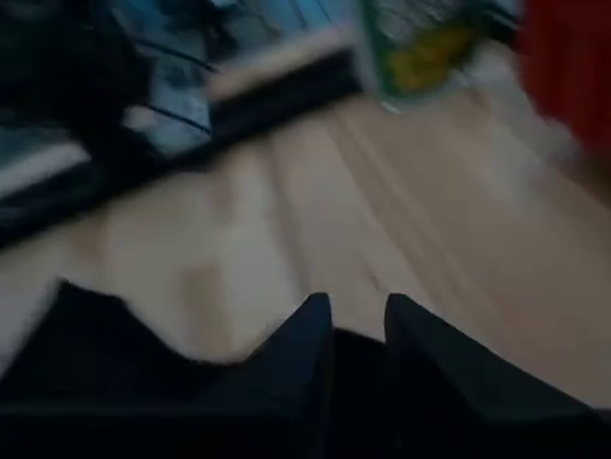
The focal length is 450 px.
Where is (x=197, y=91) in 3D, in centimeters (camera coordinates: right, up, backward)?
(-11.6, 14.8, -47.9)

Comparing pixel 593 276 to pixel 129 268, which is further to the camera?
pixel 129 268

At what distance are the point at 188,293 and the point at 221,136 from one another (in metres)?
0.17

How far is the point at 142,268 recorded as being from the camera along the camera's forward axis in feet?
1.11

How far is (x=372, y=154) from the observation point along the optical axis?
35.0 centimetres

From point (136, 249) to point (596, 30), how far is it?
0.33 metres

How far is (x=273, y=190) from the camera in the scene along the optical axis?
1.170 feet

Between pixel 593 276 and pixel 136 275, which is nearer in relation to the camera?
pixel 593 276

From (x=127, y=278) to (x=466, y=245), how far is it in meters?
0.24

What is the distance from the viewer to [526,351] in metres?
0.20

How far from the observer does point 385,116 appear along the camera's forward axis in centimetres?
38.2

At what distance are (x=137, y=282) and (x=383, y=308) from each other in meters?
0.19

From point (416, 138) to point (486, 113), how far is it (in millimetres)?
56

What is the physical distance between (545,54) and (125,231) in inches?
13.11

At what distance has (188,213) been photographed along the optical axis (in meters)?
0.37

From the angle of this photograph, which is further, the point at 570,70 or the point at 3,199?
the point at 3,199

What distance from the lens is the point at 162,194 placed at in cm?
40.4

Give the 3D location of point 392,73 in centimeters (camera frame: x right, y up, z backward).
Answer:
(7.0, 12.7, -36.1)

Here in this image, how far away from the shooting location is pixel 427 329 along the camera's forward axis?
0.08m

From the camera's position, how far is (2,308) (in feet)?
1.18

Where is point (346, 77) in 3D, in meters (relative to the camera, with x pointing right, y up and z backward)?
(0.039, 0.143, -0.419)
